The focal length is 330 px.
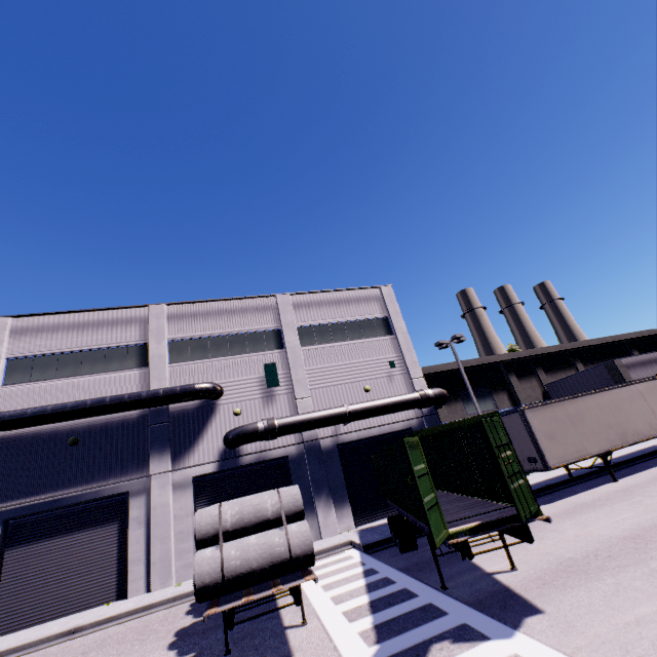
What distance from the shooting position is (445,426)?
7.43m

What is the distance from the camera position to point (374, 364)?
73.4 ft

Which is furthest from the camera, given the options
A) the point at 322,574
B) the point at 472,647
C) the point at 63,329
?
the point at 63,329

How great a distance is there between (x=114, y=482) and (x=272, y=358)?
10.2 metres

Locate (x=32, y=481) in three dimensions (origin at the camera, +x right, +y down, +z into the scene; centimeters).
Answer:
(-1416, 734, 1570)

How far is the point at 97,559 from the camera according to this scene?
49.8 feet

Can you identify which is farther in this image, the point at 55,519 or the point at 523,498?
the point at 55,519

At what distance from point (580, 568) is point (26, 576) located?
2101cm

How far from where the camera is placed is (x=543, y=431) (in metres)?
15.0

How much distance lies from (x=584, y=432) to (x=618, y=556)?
9.47m

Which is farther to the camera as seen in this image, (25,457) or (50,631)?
(25,457)

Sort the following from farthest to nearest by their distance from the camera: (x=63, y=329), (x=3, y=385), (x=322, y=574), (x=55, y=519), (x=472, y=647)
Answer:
(x=63, y=329), (x=3, y=385), (x=55, y=519), (x=322, y=574), (x=472, y=647)

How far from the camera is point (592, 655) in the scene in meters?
4.80

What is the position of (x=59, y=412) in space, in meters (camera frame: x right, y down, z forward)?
(-13.29, 4.13, 16.20)

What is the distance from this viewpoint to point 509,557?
8.38m

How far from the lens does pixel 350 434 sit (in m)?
19.9

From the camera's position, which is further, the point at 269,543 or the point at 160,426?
the point at 160,426

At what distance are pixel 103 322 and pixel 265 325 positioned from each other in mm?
9571

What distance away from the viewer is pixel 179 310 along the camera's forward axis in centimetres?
2109

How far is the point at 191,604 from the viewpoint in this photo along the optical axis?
40.8ft

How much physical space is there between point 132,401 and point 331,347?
38.9 feet

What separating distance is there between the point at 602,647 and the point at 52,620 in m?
19.9

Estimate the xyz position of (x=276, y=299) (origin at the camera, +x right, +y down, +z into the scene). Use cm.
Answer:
(-360, -203, 2278)
